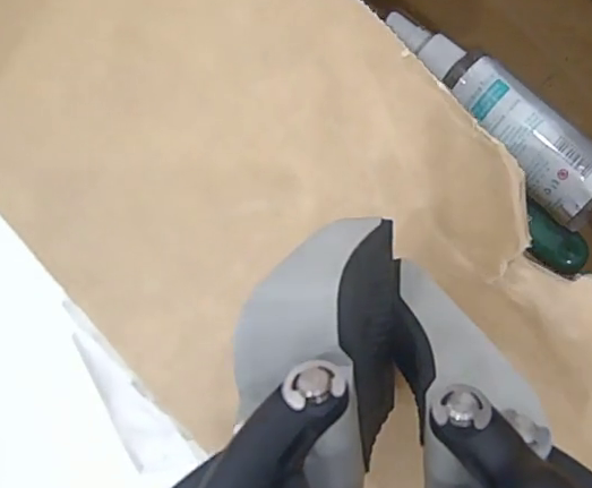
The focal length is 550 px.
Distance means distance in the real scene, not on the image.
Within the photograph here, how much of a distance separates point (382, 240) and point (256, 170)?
49 mm

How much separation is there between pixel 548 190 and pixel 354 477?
0.628 ft

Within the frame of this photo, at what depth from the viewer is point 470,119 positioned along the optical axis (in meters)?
0.128

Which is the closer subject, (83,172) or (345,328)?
(345,328)

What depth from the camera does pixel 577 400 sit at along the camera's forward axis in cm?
12.1

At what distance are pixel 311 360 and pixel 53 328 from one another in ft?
1.119

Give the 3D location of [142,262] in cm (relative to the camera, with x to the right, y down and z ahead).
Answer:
(-4.3, 0.5, 16.2)

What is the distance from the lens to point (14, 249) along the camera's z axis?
39.7 cm

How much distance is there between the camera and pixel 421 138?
0.431ft

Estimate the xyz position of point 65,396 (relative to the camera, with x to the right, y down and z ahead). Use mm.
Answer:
(-154, 103, 386)

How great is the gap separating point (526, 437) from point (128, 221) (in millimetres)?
123

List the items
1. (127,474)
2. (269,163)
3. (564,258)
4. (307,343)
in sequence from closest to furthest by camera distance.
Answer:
(307,343)
(269,163)
(564,258)
(127,474)

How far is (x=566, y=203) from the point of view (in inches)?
9.11

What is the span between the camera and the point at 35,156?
0.176 m

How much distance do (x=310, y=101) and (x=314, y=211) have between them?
2.8 centimetres

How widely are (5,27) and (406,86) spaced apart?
0.413ft

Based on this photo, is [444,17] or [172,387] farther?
[444,17]

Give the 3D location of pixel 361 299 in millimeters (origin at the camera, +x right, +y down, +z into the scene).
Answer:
(12, 10, 101)

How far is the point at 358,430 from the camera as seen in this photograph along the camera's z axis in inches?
3.51

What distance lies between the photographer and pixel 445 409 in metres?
0.081

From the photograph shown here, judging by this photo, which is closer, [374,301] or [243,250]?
[374,301]

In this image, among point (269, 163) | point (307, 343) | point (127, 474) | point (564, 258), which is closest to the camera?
point (307, 343)

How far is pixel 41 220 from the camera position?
0.177m
